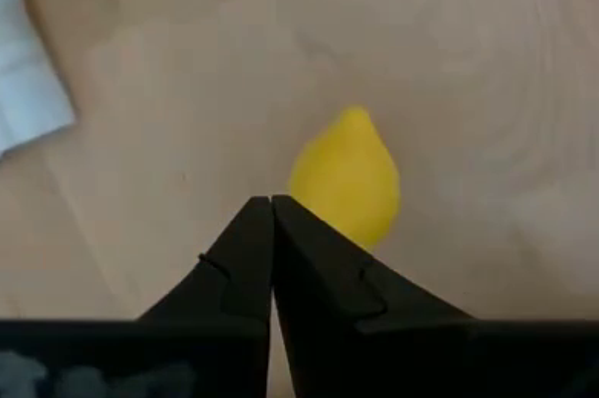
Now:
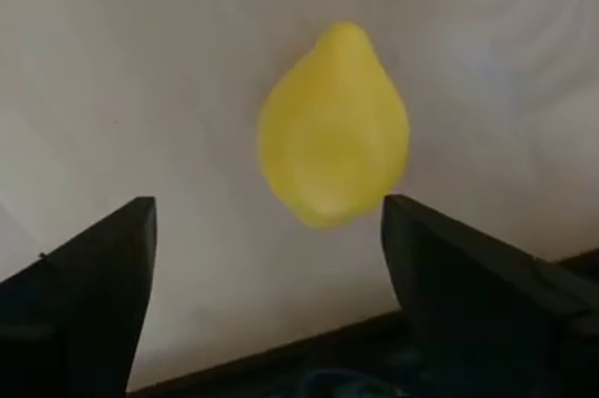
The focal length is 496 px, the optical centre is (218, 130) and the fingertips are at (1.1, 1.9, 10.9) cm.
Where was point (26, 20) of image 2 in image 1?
[135, 92]
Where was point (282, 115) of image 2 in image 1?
[312, 172]
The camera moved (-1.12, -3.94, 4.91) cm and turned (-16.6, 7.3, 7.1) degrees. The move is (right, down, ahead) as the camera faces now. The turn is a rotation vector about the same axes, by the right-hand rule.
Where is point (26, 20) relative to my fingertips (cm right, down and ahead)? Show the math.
Match in image 1: (135, 92)
Lens distortion: small
With the camera's turn undone = (135, 92) rotated by (16.6, -7.3, -7.1) degrees = (46, -48)
Parallax in y = -48 - 20 = -68 px
Pixels from centre = -48 - 130 = -178 px
Depth = (focal length × move down - pixels from centre × move ahead) / parallax = (496 × (-3.94) - (-178) × 4.91) / (-68) = (-1954.24 - (-873.98)) / (-68) = -1080.26 / (-68) = 15.9 cm
Right of the camera = (x - centre x) × depth / focal length = (26 - 218) × 15.9 / 496 = -6.2 cm
Down from the camera = (y - centre y) × depth / focal length = (20 - 130) × 15.9 / 496 = -3.5 cm
Offset = (right, down, depth) - fingertips = (-6.2, -3.5, 15.9) - (1.1, 1.9, 10.9) = (-7.3, -5.4, 5.0) cm
Between the fingers? no
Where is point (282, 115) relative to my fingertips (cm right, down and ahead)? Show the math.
Match in image 1: (312, 172)
Lens distortion: small
With the camera's turn undone = (312, 172) rotated by (16.6, -7.3, -7.1) degrees = (244, 19)
Parallax in y = 19 - 115 = -96 px
Pixels from centre = 19 - 130 = -111 px
Depth = (focal length × move down - pixels from centre × move ahead) / parallax = (496 × (-3.94) - (-111) × 4.91) / (-96) = (-1954.24 - (-545.01)) / (-96) = -1409.23 / (-96) = 14.7 cm
Right of the camera = (x - centre x) × depth / focal length = (282 - 218) × 14.7 / 496 = 1.9 cm
Down from the camera = (y - centre y) × depth / focal length = (115 - 130) × 14.7 / 496 = -0.4 cm
Offset = (right, down, depth) - fingertips = (1.9, -0.4, 14.7) - (1.1, 1.9, 10.9) = (0.8, -2.3, 3.8) cm
Between the fingers? no
